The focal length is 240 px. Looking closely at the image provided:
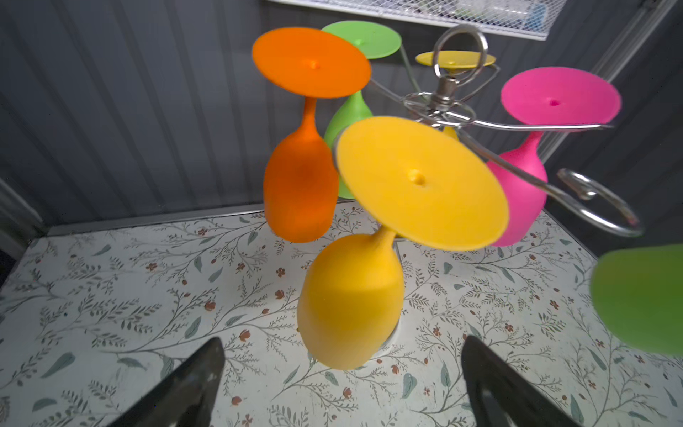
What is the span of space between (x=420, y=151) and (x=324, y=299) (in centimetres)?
10.3

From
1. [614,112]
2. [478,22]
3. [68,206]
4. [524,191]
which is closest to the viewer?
[614,112]

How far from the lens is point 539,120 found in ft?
0.600

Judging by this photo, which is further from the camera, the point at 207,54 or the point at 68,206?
the point at 68,206

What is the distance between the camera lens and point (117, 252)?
0.412m

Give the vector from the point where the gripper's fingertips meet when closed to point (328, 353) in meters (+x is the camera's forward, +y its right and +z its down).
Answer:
(0.087, -0.009, 0.048)

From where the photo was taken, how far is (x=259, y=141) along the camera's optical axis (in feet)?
1.500

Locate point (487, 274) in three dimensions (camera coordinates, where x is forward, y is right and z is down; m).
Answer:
(0.492, 0.298, 0.115)

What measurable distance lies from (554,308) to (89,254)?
2.776 feet

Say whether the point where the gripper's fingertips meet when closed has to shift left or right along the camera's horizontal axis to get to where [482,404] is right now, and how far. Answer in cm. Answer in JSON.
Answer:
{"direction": "right", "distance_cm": 4.9}

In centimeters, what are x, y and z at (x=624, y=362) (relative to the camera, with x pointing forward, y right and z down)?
(41.0, 48.5, 23.8)

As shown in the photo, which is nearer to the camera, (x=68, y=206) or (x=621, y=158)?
(x=68, y=206)

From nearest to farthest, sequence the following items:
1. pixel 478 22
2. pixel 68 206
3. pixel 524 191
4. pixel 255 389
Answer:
pixel 524 191 < pixel 478 22 < pixel 255 389 < pixel 68 206

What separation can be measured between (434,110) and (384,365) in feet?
1.098

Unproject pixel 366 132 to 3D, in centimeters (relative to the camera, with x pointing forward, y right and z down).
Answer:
(11.0, 1.1, -3.5)

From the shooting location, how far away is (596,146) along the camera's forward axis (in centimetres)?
60.3

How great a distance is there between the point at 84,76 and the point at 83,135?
0.090m

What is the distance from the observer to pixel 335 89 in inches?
5.63

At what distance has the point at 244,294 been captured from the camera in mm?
396

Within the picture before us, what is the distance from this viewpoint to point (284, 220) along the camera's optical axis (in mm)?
231

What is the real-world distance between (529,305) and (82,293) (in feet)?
2.496

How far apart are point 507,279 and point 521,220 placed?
0.287m

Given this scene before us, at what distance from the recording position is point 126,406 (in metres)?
0.288

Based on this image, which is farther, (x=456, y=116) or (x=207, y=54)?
(x=207, y=54)

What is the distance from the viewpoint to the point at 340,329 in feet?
0.517

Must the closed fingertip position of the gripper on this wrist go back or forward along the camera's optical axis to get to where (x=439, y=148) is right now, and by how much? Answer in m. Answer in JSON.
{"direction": "forward", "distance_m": 0.023}

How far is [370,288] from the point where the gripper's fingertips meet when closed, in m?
0.054
